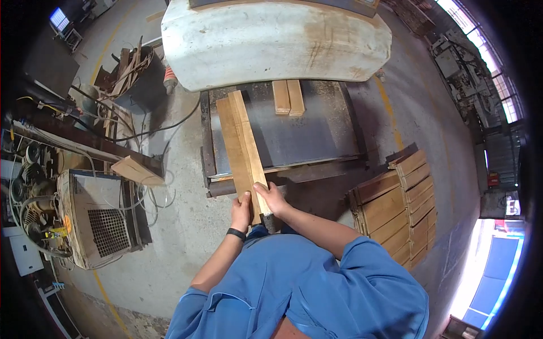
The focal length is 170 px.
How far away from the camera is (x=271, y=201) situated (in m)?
0.524

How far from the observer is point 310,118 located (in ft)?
2.254

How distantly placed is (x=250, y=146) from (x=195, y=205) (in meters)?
1.072

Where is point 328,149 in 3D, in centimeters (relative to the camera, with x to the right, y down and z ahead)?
(25.7, -12.0, 67.9)

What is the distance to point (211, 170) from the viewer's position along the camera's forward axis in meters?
0.623

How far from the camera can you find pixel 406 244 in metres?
1.143

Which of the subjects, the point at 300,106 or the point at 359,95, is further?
the point at 359,95

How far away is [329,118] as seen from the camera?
693mm

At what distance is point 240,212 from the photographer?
505mm

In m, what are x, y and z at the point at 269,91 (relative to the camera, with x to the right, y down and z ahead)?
(0.011, -0.369, 0.674)

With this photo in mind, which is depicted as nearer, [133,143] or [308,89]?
[308,89]

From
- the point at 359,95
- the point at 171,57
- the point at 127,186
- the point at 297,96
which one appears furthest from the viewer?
the point at 359,95

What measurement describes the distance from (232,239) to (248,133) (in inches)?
13.66

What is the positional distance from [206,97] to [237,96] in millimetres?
149

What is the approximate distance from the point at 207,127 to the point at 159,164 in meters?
1.089

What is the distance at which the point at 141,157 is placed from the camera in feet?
3.519

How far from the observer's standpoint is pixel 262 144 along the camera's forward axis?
658mm

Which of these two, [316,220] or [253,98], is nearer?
[316,220]

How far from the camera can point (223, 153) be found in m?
0.633

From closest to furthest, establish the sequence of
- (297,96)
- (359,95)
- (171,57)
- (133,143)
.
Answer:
(171,57), (297,96), (133,143), (359,95)

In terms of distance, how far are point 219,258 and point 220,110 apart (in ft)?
1.629

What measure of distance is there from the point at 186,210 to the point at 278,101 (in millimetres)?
1237

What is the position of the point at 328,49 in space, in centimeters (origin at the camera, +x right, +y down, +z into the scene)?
(19.3, -40.0, 40.2)
